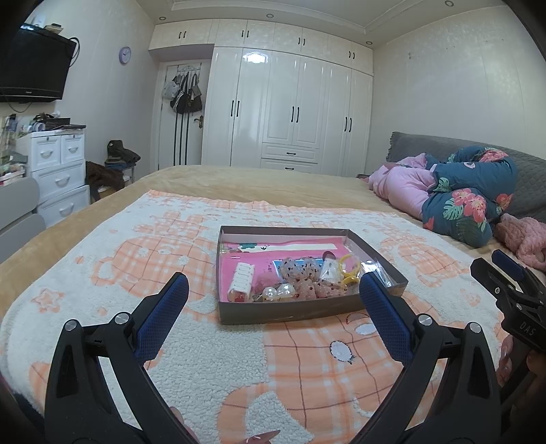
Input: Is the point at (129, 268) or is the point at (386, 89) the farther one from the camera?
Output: point at (386, 89)
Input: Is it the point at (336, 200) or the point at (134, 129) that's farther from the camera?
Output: point at (134, 129)
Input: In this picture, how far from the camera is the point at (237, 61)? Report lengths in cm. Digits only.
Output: 223
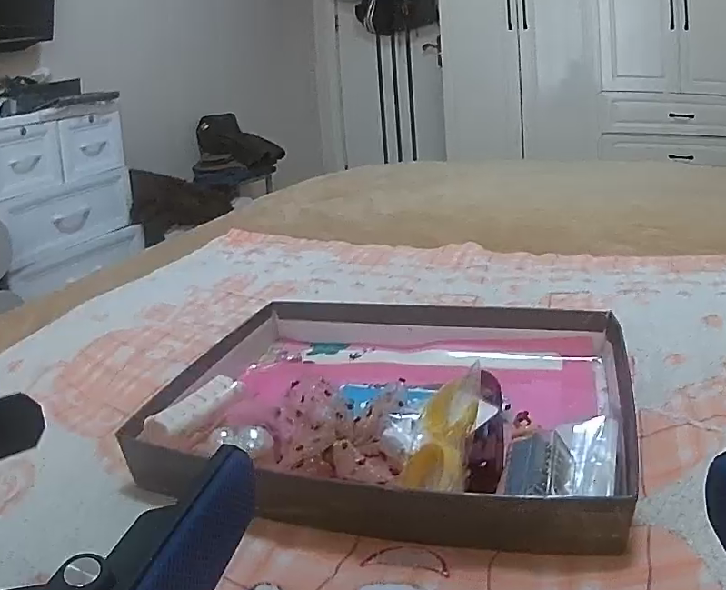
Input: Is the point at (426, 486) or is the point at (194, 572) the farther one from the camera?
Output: point at (426, 486)
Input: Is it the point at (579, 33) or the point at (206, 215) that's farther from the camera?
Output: point at (579, 33)
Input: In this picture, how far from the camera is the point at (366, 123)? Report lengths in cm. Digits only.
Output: 352
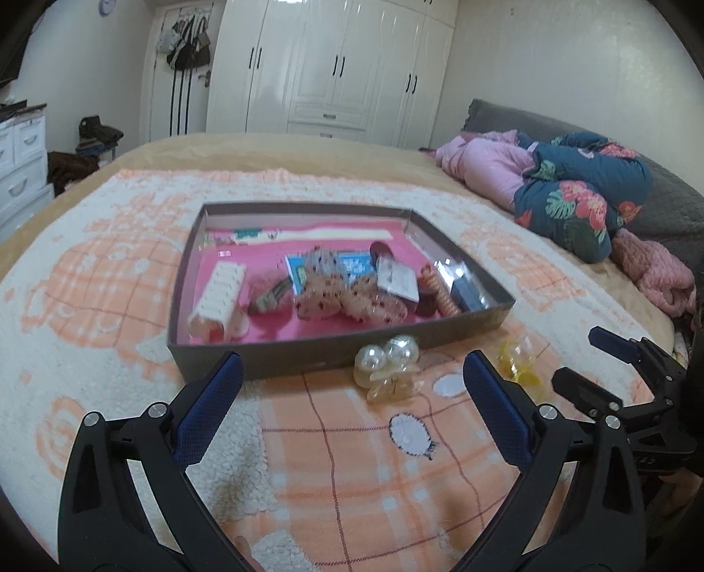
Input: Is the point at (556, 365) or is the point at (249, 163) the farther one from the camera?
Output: point at (249, 163)
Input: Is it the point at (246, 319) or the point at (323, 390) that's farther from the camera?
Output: point at (246, 319)
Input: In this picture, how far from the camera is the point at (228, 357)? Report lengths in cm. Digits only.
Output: 10
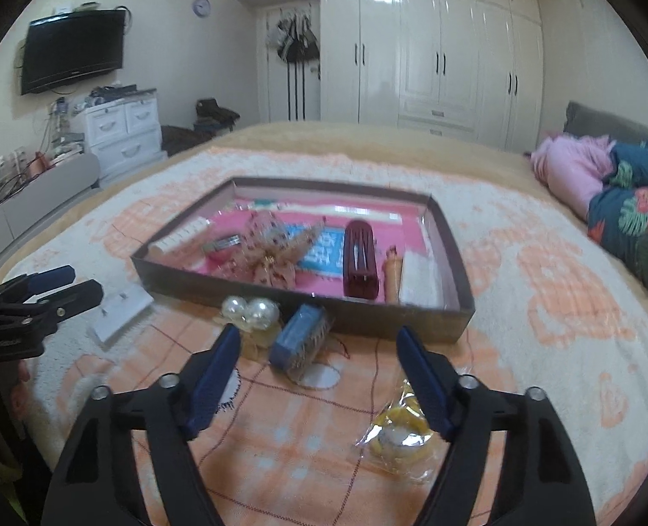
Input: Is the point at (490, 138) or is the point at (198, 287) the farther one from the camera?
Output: point at (490, 138)
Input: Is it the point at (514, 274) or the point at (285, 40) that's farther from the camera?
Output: point at (285, 40)
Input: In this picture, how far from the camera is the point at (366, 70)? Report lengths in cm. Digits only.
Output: 203
